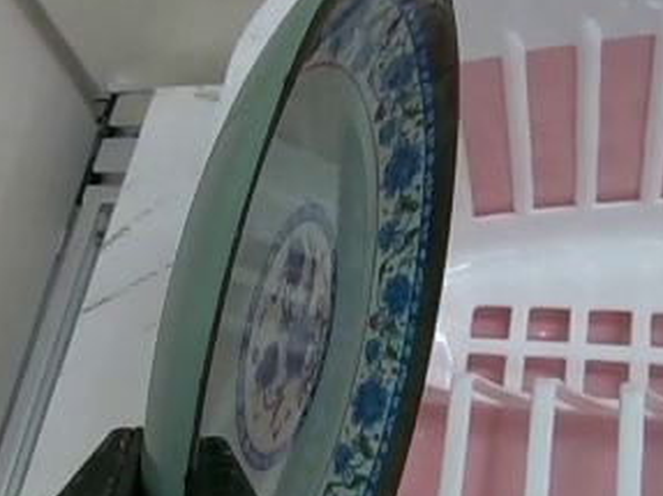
Q: At which pixel can you see any tines, and how far away, in cm?
A: (634, 483), 27 centimetres
Q: From the camera, how far is the spot at (232, 414)?
A: 16 centimetres.
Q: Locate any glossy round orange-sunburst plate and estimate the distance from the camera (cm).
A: Not in this picture.
